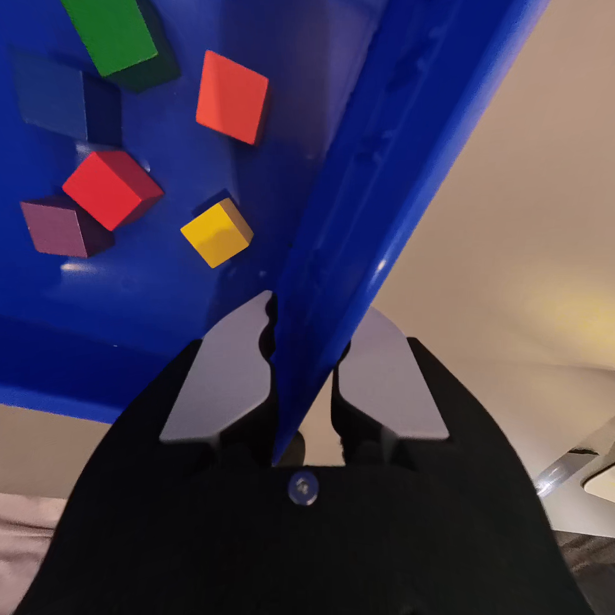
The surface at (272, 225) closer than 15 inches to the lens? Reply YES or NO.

YES

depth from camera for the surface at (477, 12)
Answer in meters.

0.061 meters

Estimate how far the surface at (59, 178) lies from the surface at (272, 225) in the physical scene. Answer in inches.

4.6 inches

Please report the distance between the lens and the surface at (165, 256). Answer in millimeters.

163 millimeters

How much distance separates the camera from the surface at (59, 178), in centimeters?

14.0 centimeters

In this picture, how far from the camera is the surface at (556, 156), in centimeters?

15.0 centimeters

